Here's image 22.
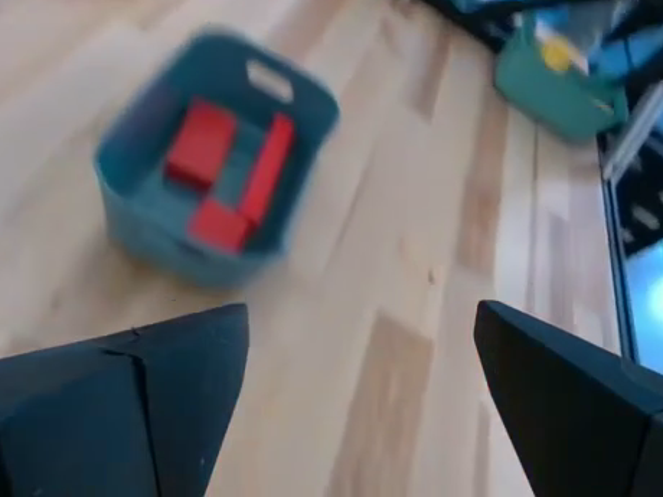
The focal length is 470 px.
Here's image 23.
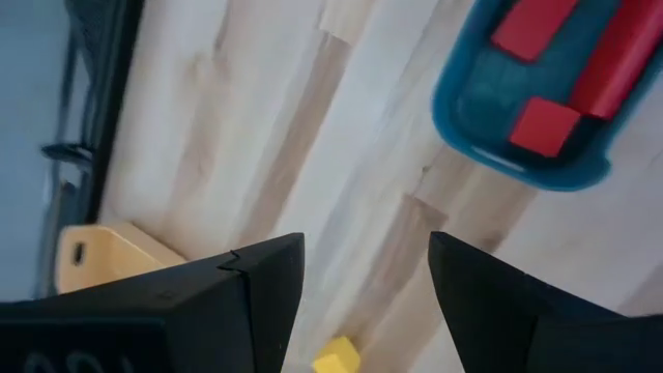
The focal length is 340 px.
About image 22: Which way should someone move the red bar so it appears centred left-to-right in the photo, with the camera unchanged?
right

